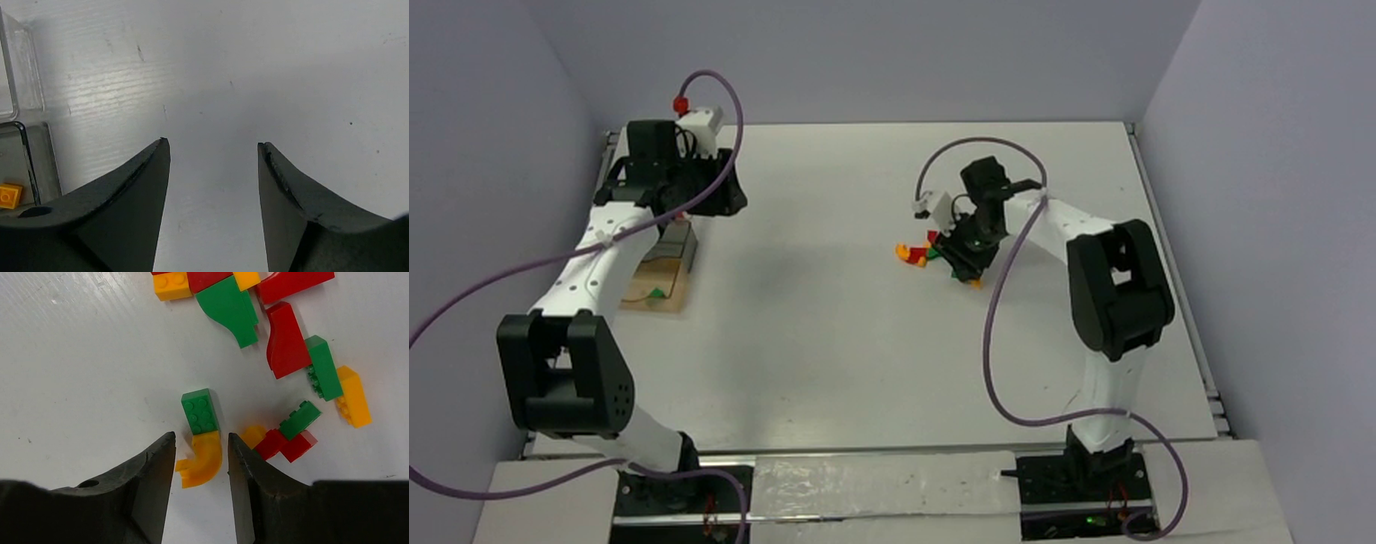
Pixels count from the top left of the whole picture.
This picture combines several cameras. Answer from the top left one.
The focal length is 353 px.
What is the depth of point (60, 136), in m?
0.29
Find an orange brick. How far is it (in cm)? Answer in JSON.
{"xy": [7, 196], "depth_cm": 27.6}
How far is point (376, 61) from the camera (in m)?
0.35
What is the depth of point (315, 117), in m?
0.34
